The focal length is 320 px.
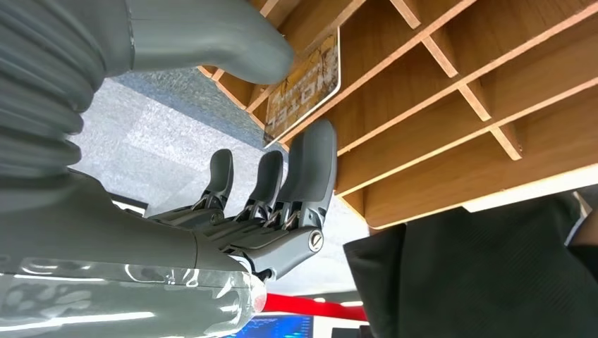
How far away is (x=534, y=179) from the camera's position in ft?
0.418

